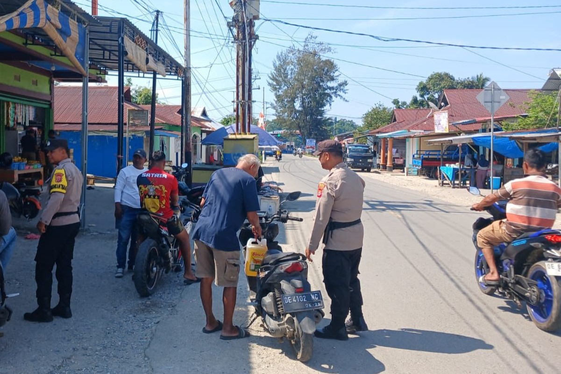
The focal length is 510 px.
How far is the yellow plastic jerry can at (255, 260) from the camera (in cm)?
506.6
